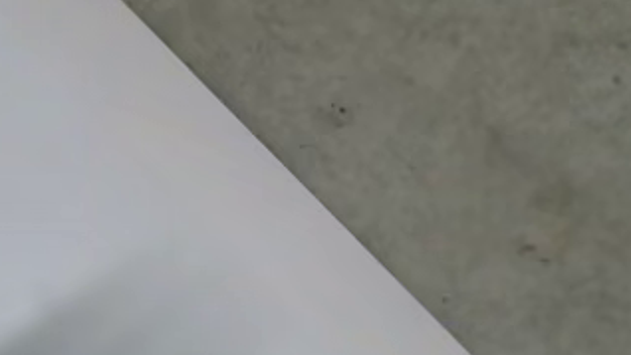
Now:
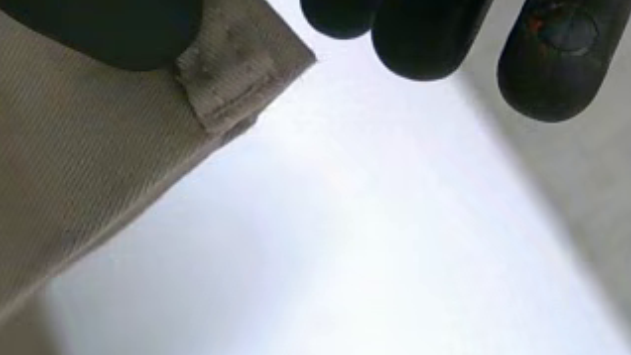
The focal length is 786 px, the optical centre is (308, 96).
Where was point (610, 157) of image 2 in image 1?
[381, 165]
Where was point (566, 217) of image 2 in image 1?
[357, 225]
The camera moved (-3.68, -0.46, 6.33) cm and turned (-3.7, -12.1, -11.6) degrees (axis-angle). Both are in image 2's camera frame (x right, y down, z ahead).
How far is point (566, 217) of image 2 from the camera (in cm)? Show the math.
Same point in image 1: (357, 225)
Lens distortion: small
Corrected for the turn = (357, 225) rotated by (3.7, 12.1, 11.6) degrees = (503, 201)
Parallax in x = 503 - 566 = -63 px
Pixels from centre = 503 - 308 = 195 px
Depth = (focal length * move right - pixels from centre * move ahead) / parallax = (786 * (-3.68) - 195 * 6.33) / (-63) = (-2892.48 - 1234.35) / (-63) = -4126.83 / (-63) = 65.5 cm
